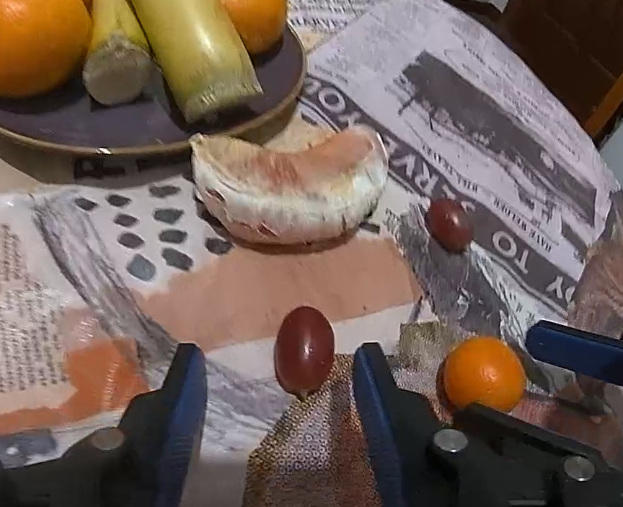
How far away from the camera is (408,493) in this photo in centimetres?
6.8

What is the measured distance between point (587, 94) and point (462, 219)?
1.93 metres

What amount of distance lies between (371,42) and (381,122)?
0.08 m

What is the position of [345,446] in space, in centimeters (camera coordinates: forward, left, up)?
(13.8, -1.2, -6.4)

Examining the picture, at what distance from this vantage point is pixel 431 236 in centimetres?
21.5

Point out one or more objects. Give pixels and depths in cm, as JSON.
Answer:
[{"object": "red grape", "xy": [304, 348], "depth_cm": 13.9}, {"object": "small mandarin", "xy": [484, 373], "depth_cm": 15.1}, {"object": "dark plate", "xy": [65, 124], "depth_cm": 16.9}, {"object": "pomelo segment", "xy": [288, 193], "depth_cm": 16.7}]

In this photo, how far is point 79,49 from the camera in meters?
0.17

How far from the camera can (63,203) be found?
15.8 cm

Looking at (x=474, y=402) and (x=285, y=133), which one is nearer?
(x=474, y=402)

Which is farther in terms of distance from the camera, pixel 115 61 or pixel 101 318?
pixel 115 61

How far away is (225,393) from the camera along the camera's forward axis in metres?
0.14

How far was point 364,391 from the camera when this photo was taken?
0.341 ft

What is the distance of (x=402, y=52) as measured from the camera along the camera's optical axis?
28.8cm

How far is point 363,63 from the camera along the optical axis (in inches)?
10.28

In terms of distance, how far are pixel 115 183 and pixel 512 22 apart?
2.26 m

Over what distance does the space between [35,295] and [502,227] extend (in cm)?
22.6

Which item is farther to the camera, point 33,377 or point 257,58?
point 257,58

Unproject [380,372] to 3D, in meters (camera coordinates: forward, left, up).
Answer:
(0.102, -0.017, -0.028)
